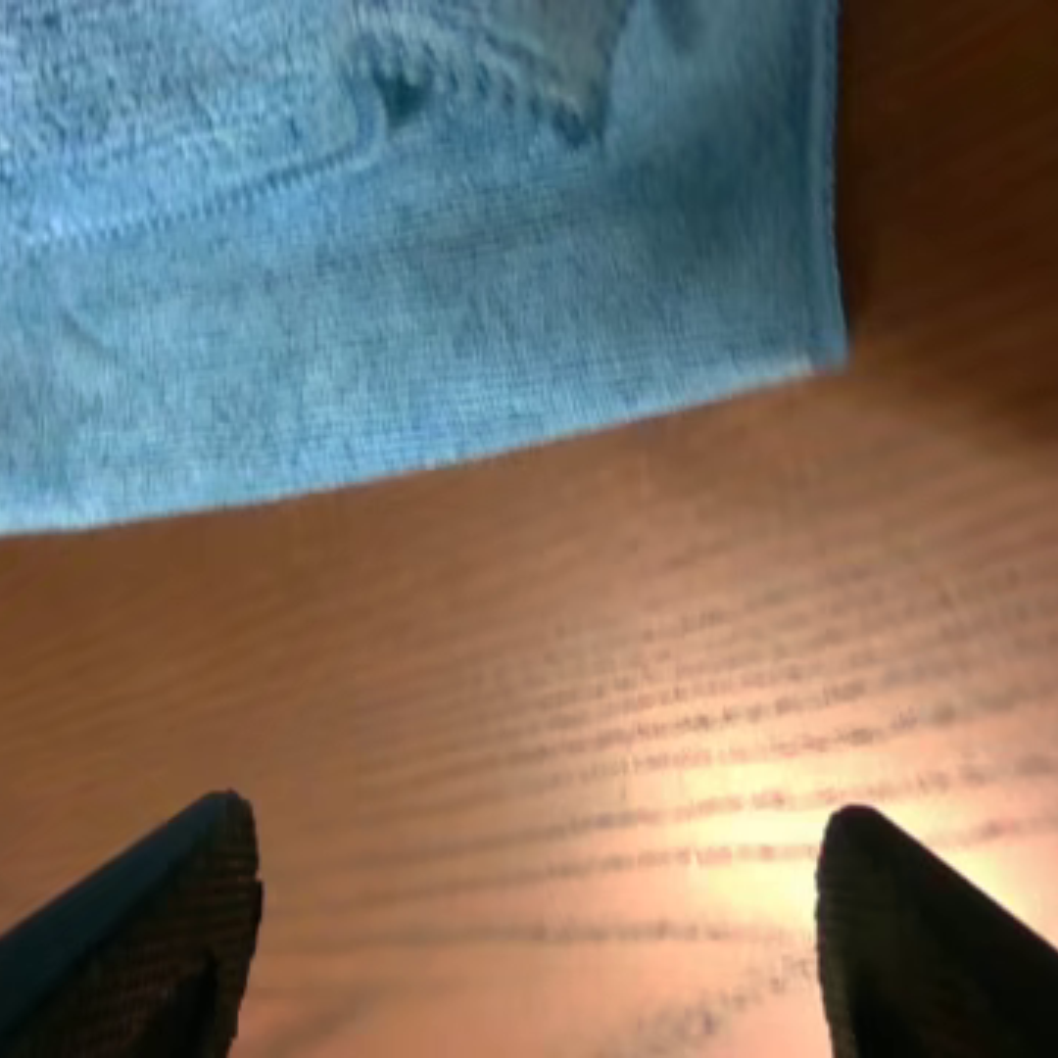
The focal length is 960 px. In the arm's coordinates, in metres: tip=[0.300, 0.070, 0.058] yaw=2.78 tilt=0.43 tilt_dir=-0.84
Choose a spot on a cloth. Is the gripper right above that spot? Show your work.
Cloth: at (77, 263)
Spot straight below the gripper: (698, 644)
Offset right in the picture ≈ -0.120 m
Offset up in the picture ≈ 0.063 m
Picture right, in the arm's axes = (cos(yaw), sin(yaw)) = (cos(2.78), sin(2.78)) = (-0.935, 0.354)
Picture up, in the arm's axes = (-sin(yaw), cos(yaw)) = (-0.354, -0.935)
Move = offset right · picture right + offset up · picture up = -0.120 · (-0.935, 0.354) + 0.063 · (-0.354, -0.935) = (0.090, -0.101) m
Goal = tip + move = (0.300, 0.070) + (0.090, -0.101) = (0.390, -0.031) m
Length of the move = √(0.090² + (-0.101)²) = 0.135 m
Lined up (within 0.02 m)? 0.135 ≥ 0.02, so no
